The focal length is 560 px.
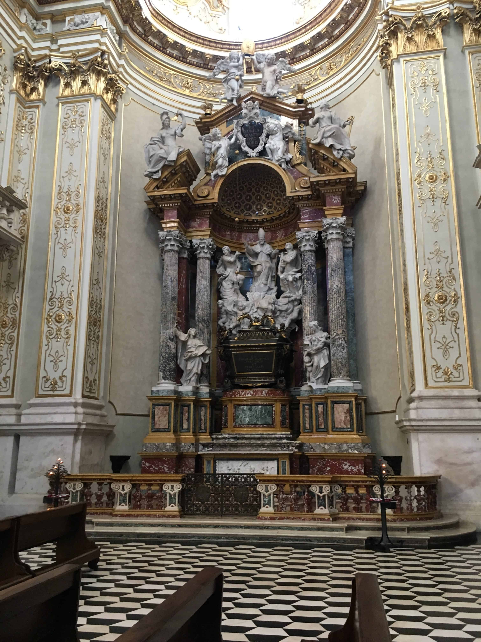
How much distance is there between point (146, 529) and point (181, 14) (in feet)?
46.0

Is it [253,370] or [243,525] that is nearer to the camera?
[243,525]

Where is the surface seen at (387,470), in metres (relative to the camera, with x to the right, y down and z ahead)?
(1.98, 2.01, 7.52)

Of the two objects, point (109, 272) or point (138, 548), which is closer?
point (138, 548)

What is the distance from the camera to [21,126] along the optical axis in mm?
11812

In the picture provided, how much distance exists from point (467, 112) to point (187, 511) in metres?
8.69

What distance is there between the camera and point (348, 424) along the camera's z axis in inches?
414

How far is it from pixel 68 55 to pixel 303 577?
1147 cm

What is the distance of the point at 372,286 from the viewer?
11.9m

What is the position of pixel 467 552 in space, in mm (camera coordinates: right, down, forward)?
(2772, 2831, 6816)

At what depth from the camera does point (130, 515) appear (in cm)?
821

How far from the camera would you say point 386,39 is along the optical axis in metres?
11.3

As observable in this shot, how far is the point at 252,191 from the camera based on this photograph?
1356 cm

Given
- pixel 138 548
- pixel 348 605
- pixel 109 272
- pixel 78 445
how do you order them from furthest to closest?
pixel 109 272
pixel 78 445
pixel 138 548
pixel 348 605

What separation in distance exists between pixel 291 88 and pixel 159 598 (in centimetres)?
1345

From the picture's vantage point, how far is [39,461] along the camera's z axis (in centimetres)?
1017

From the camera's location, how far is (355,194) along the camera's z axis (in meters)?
12.2

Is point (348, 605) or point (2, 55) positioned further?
point (2, 55)

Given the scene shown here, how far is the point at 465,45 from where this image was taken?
10.7 meters

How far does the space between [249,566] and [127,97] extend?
1131 cm

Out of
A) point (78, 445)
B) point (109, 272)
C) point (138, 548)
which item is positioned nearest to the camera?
point (138, 548)

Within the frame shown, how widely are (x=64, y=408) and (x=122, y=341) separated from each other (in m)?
2.31

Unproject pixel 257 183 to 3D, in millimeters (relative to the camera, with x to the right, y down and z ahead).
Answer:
(405, -3314, 13461)
